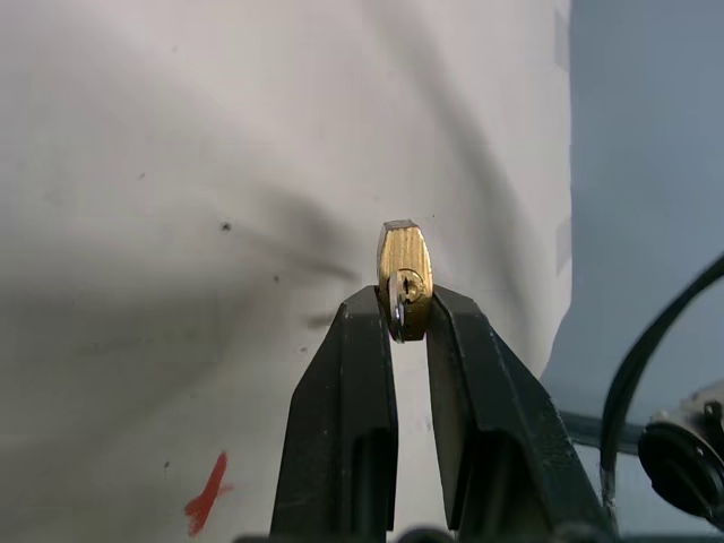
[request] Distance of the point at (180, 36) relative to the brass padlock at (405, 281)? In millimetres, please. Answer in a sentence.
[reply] It's about 67 mm.
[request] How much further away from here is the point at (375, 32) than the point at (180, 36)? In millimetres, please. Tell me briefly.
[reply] 60 mm more distance.
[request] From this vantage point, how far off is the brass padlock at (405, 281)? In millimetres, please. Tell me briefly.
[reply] Estimated at 96 mm.
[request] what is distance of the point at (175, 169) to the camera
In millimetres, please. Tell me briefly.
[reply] 88 mm.
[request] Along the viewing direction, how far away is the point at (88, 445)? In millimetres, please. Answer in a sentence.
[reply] The depth is 78 mm.
